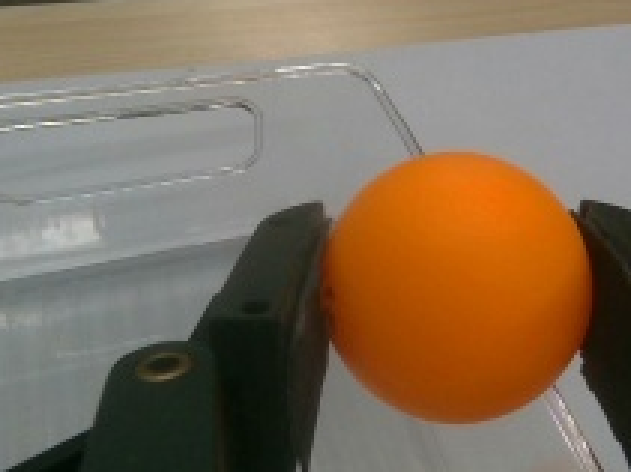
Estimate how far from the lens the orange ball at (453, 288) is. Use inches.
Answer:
2.8 inches
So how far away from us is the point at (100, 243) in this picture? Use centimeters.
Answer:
25.2 centimeters
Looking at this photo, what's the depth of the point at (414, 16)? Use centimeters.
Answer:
41.6 centimeters
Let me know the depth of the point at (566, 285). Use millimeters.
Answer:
76 millimeters
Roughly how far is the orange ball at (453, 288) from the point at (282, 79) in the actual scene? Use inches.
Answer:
5.9 inches
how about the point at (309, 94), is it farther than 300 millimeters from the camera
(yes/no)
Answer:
no
